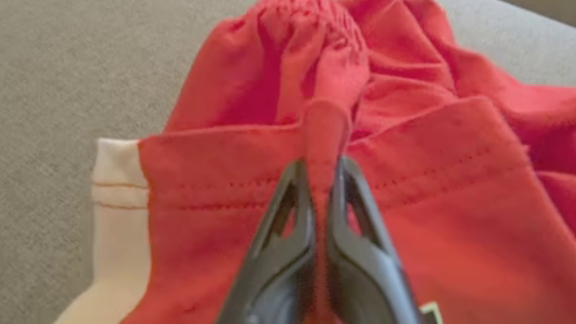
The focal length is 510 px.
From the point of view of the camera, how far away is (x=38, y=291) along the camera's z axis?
0.184m

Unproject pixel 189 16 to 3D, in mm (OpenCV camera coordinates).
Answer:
(-58, -85, 295)

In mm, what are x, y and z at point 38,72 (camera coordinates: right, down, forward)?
(-126, -45, 259)

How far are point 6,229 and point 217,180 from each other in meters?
0.125

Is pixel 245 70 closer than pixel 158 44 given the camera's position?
Yes

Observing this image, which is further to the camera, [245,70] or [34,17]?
[34,17]

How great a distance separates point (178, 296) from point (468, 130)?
0.262 feet

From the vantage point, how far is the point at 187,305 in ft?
0.387

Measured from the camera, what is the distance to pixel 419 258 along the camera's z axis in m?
0.118

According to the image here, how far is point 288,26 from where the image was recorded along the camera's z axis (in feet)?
0.442

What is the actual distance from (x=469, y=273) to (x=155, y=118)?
6.45 inches

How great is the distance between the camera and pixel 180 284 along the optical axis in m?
0.119

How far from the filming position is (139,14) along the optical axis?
0.295 metres

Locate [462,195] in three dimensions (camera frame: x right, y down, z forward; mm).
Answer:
(42, 8, 121)

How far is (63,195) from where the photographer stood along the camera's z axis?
20.9 centimetres

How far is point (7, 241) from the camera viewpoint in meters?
0.197

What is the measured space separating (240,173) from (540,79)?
0.214 m

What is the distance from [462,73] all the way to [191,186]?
117 mm

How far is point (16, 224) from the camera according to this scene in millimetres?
202

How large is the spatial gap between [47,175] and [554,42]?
0.287 meters
